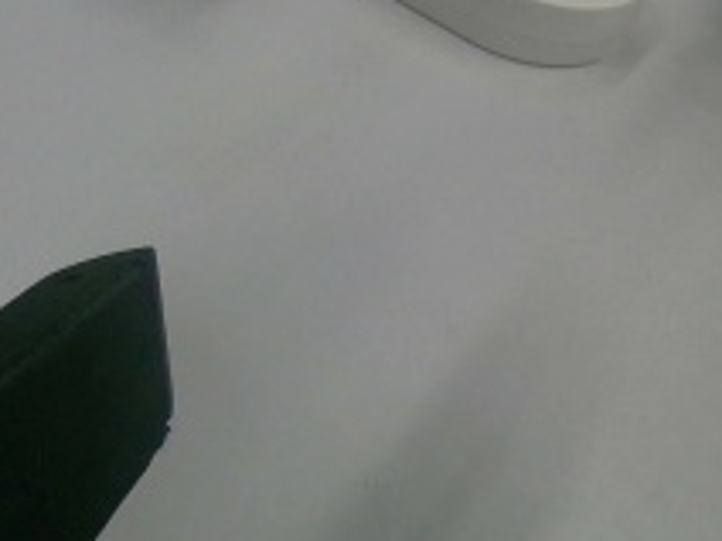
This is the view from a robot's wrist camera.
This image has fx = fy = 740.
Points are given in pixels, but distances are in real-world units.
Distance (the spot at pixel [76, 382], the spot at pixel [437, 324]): 6.0 in
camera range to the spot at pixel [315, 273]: 8.9 in
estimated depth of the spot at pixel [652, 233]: 9.8 in
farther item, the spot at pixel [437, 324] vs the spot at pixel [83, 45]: the spot at pixel [83, 45]
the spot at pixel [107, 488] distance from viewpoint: 3.2 in
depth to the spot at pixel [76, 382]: 2.9 in
